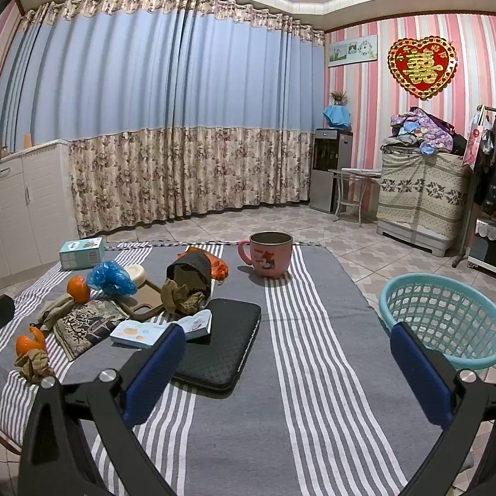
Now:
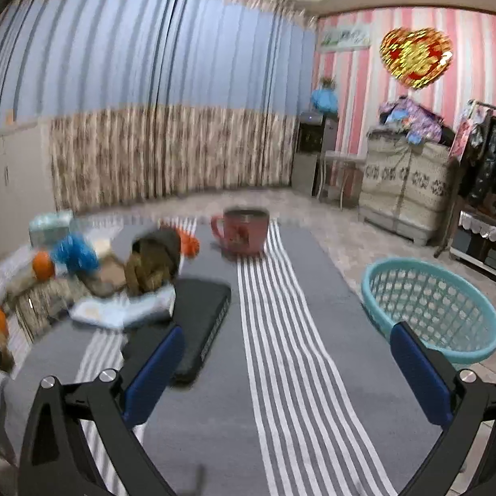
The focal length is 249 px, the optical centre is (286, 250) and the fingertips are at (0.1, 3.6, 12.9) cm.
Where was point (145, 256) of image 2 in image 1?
[180, 281]
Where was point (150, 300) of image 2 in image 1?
[188, 321]
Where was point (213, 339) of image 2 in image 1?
[247, 353]
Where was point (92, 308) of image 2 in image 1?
[131, 328]
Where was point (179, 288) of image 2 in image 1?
[213, 308]
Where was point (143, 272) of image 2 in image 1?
[179, 295]
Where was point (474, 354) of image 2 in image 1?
[486, 360]
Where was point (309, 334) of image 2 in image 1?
[332, 347]
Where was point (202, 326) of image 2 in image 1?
[236, 342]
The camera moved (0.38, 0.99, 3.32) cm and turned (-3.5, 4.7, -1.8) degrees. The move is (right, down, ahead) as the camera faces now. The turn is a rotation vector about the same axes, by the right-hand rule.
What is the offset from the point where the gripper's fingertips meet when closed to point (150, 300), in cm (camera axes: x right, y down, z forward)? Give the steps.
Match in image 1: (188, 321)
Lens distortion: too large to triangulate
Depth by eye ≈ 23.6 cm
Right of the camera ≈ -14.7 cm
Down from the camera ≈ 5.4 cm
Offset = (right, down, depth) - fingertips = (-14.7, 5.4, 23.6) - (0.1, 3.6, 12.9) = (-14.8, 1.8, 10.7) cm
Would closing now pinch that exact spot? no
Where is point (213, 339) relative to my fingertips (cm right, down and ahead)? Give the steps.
Match in image 1: (247, 353)
Lens distortion: too large to triangulate
Depth by eye ≈ 22.9 cm
Right of the camera ≈ -7.3 cm
Down from the camera ≈ 8.8 cm
Offset = (right, down, depth) - fingertips = (-7.3, 8.8, 22.9) - (0.1, 3.6, 12.9) = (-7.4, 5.2, 10.0) cm
Would closing now pinch that exact spot? no
